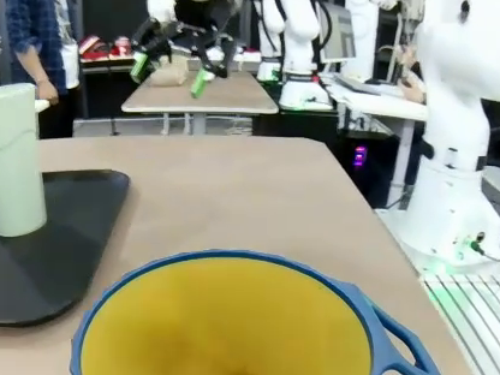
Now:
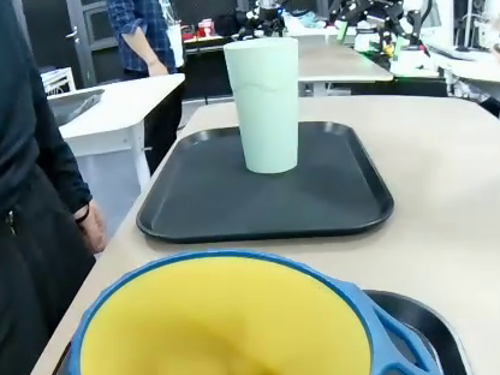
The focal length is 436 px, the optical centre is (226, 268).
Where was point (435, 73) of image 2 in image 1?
[328, 107]
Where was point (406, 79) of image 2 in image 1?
[295, 113]
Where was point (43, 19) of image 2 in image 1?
out of view
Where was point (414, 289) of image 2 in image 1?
out of view
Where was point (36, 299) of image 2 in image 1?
out of view
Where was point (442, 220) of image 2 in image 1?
hidden
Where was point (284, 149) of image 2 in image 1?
[21, 211]
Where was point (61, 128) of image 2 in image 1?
out of view
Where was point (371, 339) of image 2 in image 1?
on the gripper
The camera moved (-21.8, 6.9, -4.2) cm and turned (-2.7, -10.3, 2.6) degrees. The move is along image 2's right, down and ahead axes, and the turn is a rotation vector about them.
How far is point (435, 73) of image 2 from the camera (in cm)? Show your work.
Match in image 1: (328, 107)
Lens distortion: too large to triangulate
Depth ≈ 156.3 cm
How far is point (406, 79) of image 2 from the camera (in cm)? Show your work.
Match in image 1: (295, 113)
Lens distortion: too large to triangulate
Depth ≈ 157.3 cm
